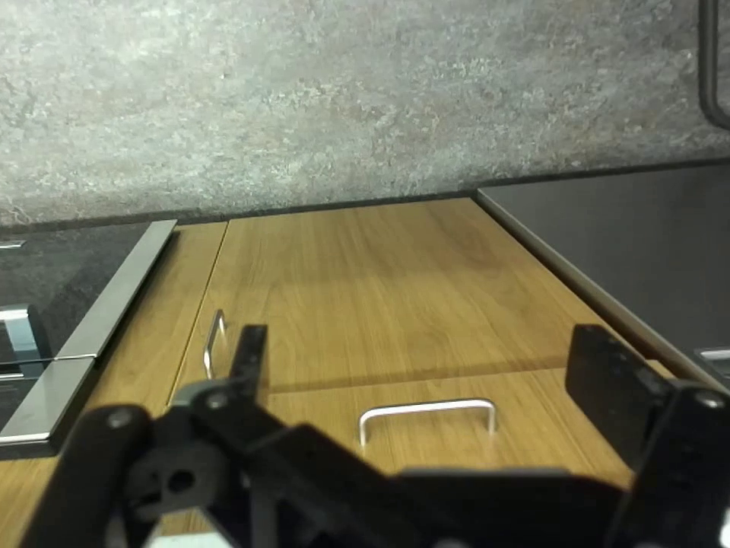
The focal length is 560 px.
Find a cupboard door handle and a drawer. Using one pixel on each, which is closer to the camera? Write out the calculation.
Cupboard door handle: pixel (474, 402), depth ≈ 43.9 cm
Drawer: pixel (400, 294), depth ≈ 70.7 cm
Comparison: 43.9 < 70.7
Answer: cupboard door handle
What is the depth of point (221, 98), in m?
1.125
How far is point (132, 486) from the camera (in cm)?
9.7
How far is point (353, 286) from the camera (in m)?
0.746
